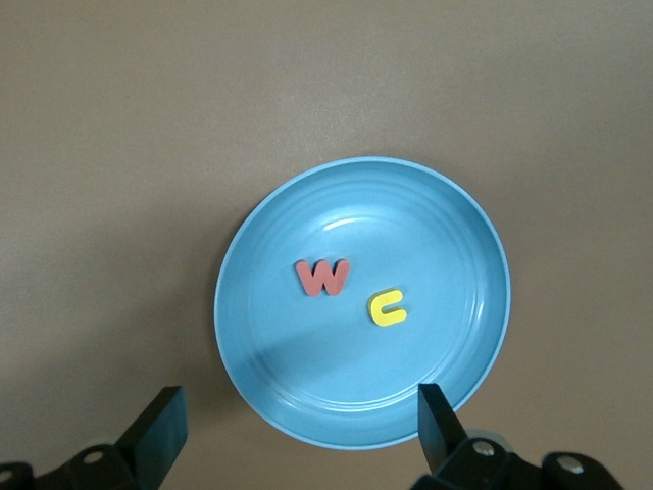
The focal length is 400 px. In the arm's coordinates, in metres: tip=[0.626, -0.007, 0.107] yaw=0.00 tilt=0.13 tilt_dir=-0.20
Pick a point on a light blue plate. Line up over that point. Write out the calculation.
Light blue plate: pixel (332, 377)
Going straight down, the gripper lands at: (291, 313)
Error right in the image ≈ 0.027 m
Error up in the image ≈ -0.048 m
Image right, in the arm's axes = (cos(yaw), sin(yaw)) = (cos(0.00), sin(0.00)) = (1.000, 0.000)
Image up, in the arm's axes = (-sin(yaw), cos(yaw)) = (0.000, 1.000)
Move = error right · image right + error up · image up = 0.027 · (1.000, 0.000) + (-0.048) · (0.000, 1.000) = (0.027, -0.048) m
Target = tip + move = (0.626, -0.007) + (0.027, -0.048) = (0.653, -0.055) m
Length of the move = √(0.027² + (-0.048)²) = 0.055 m
Lined up before the move (within 0.02 m)? 0.055 ≥ 0.02, so no
